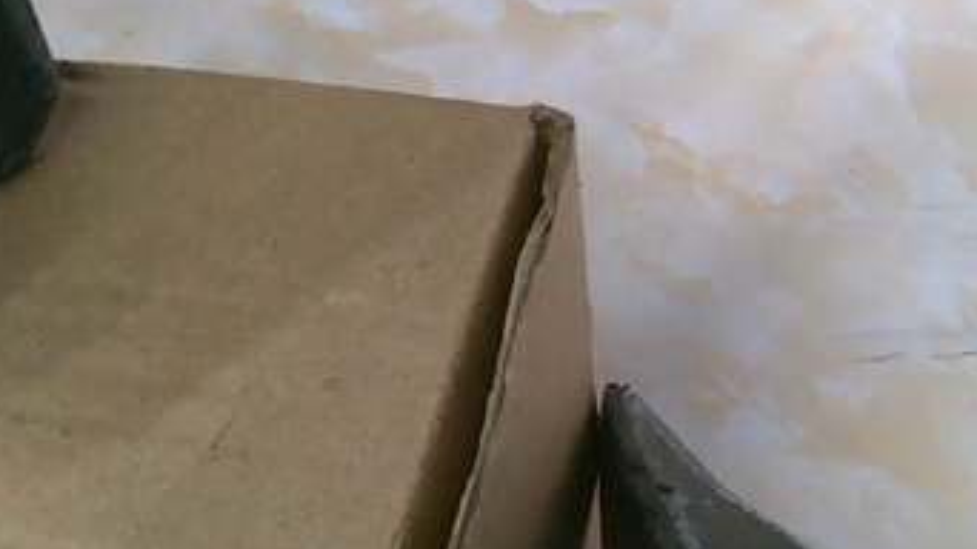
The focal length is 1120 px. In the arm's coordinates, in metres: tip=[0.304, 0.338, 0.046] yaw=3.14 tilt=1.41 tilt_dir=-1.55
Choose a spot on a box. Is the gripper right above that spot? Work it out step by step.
Box: pixel (252, 361)
Spot straight below the gripper: (500, 421)
Error right in the image ≈ -0.012 m
Error up in the image ≈ -0.020 m (measured in the arm's xy plane; from this camera angle, the point appears above the landing spot)
Image right, in the arm's axes = (cos(yaw), sin(yaw)) = (cos(3.14), sin(3.14)) = (-1.000, 0.002)
Image up, in the arm's axes = (-sin(yaw), cos(yaw)) = (-0.002, -1.000)
Move = error right × image right + error up × image up = -0.012 × (-1.000, 0.002) + (-0.020) × (-0.002, -1.000) = (0.012, 0.020) m
New position = tip + move = (0.304, 0.338) + (0.012, 0.020) = (0.316, 0.358) m
Distance to move = √(0.012² + 0.020²) = 0.023 m
Lined up (within 0.02 m)? 0.023 ≥ 0.02, so no
